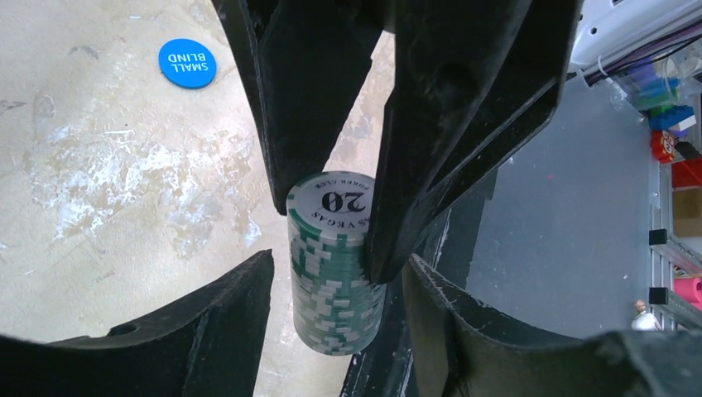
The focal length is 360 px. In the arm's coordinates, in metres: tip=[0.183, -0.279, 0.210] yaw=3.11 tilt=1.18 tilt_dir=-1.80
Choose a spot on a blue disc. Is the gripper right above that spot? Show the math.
Blue disc: at (186, 59)
Going straight down, the gripper lands at: (337, 259)
Offset right in the image ≈ -0.081 m
Offset up in the image ≈ 0.205 m
Image right, in the arm's axes = (cos(yaw), sin(yaw)) = (cos(3.11), sin(3.11)) = (-1.000, 0.032)
Image up, in the arm's axes = (-sin(yaw), cos(yaw)) = (-0.032, -1.000)
Move = offset right · image right + offset up · image up = -0.081 · (-1.000, 0.032) + 0.205 · (-0.032, -1.000) = (0.074, -0.208) m
Target = tip + move = (0.183, -0.279) + (0.074, -0.208) = (0.257, -0.487) m
Distance to move = √(0.074² + (-0.208)²) = 0.221 m
Lined up (within 0.02 m)? 0.221 ≥ 0.02, so no
